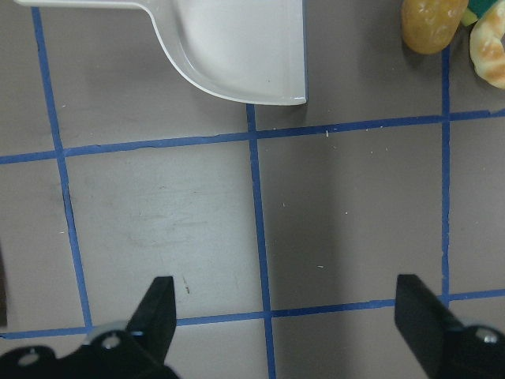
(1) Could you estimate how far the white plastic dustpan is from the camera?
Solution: around 17.1 inches
